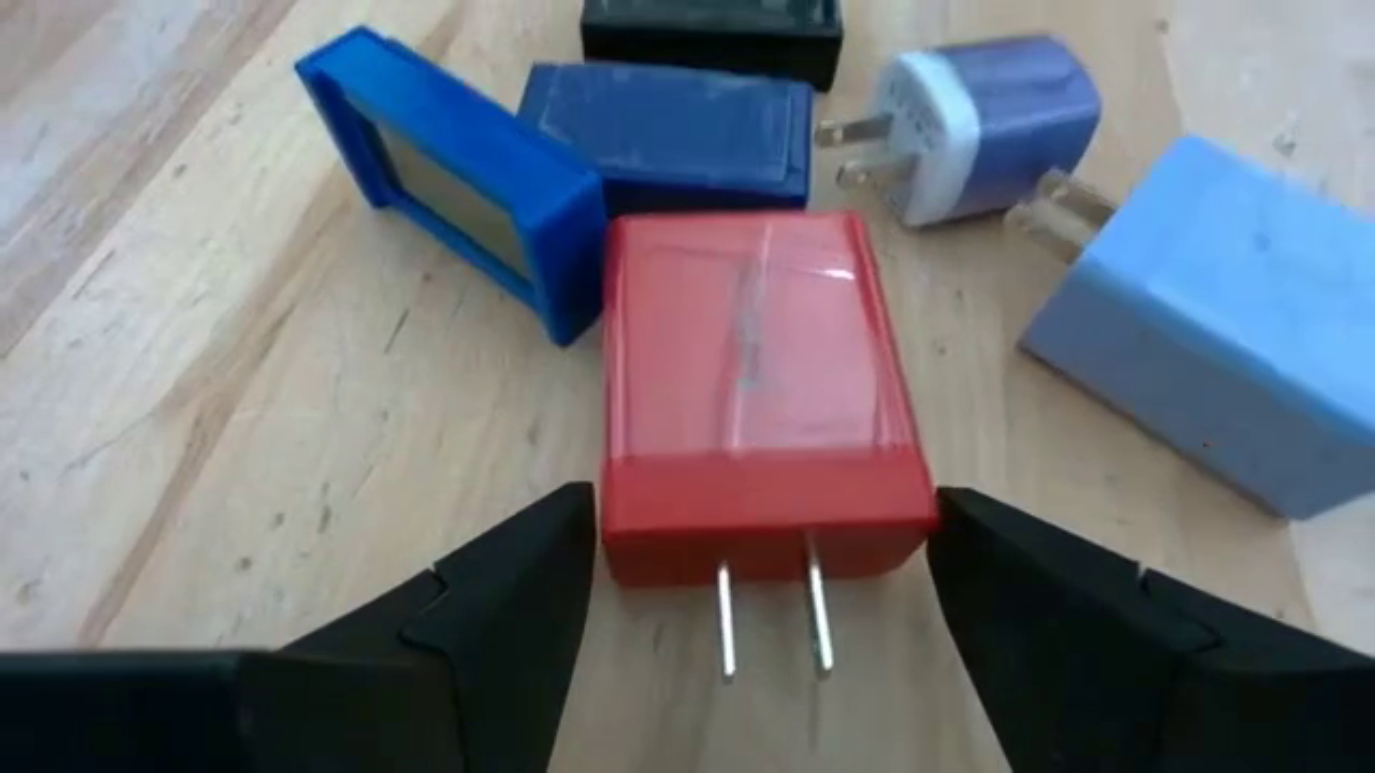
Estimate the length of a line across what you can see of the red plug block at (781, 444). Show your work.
True span ≈ 4.3 cm
Opposite edges: (607, 449), (919, 441)
Span in the image = √((919 − 607)² + (449 − 441)²) = 312 px
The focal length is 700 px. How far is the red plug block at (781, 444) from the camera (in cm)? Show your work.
Depth = focal length × true span / span in the image = 700 × 4.3 / 312 = 9.6 cm
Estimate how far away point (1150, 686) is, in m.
0.060
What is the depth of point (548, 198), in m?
0.107
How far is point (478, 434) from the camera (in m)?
0.123
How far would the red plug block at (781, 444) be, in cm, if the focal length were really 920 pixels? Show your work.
Depth = focal length × true span / span in the image = 920 × 4.3 / 312 = 12.7 cm
